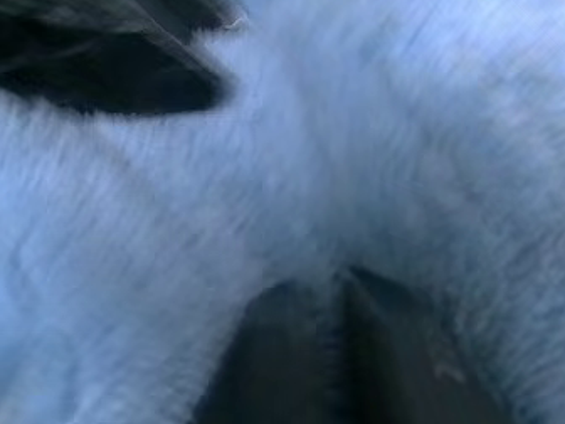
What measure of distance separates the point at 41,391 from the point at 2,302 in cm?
1.9

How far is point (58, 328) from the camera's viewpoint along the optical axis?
0.08 m

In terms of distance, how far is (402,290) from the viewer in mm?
83

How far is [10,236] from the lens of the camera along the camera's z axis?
94 millimetres

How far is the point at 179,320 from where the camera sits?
84 mm

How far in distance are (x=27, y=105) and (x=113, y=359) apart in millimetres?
46

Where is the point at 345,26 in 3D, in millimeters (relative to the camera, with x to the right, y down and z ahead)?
(10, -30, 109)

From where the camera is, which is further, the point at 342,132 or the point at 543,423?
the point at 342,132

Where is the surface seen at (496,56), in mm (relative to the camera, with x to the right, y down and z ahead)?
(30, -21, 95)

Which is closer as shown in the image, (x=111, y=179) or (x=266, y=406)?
(x=266, y=406)

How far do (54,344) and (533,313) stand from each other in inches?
2.26

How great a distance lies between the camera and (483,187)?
0.09 m

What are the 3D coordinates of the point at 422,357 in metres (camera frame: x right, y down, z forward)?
(0.014, 0.015, 0.068)

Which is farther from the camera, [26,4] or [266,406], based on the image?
[26,4]

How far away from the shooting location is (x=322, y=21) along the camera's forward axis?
4.41 inches

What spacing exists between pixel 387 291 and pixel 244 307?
0.02 m

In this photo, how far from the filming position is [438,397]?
64 millimetres

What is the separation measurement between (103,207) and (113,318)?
0.067 feet

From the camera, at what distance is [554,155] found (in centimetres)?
8.6

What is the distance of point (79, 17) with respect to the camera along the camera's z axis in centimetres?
9.7

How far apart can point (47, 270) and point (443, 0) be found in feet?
0.23
